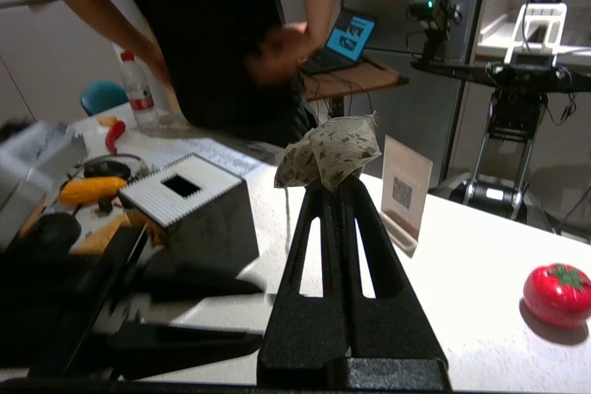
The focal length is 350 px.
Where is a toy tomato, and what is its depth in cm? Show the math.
Pixel: (559, 290)
Edge pixels: (547, 323), (574, 268)
Span in the image = √((574 - 547)² + (323 - 268)²) = 61 px
Actual span ≈ 7.7 cm
Distance from the camera = focal length · actual span / span in the image = 350 · 7.7 / 61 = 44.2 cm
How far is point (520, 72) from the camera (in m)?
1.02
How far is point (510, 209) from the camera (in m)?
1.22
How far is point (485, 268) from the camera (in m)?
0.53
